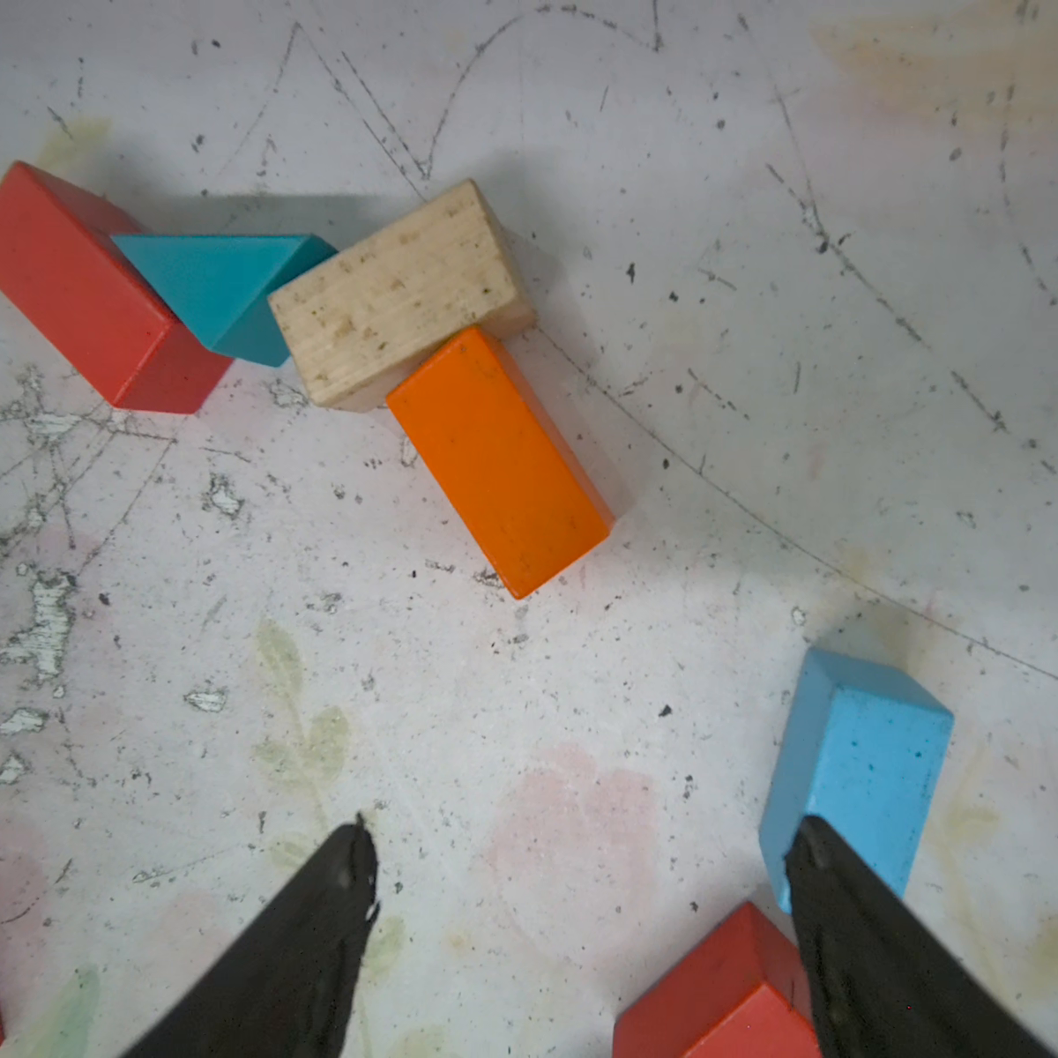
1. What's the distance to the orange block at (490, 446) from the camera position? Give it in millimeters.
Maybe 147 mm.
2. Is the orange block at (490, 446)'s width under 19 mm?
No.
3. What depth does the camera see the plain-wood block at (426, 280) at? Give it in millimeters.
Estimated at 146 mm.
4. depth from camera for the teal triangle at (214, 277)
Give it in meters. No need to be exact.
Estimated at 0.15 m.
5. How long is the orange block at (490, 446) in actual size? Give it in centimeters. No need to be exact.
6 cm.
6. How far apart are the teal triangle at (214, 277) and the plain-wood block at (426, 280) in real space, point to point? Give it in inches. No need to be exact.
It comes to 2 in.
